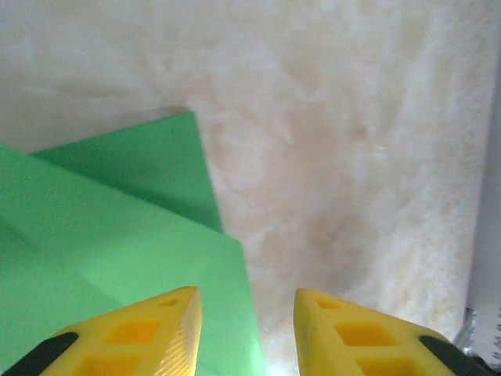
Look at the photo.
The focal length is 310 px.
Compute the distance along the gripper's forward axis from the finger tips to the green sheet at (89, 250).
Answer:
Around 2.5 cm
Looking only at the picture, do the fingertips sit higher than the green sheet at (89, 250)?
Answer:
No
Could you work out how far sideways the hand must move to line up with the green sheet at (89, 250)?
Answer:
Left by 6.0 cm
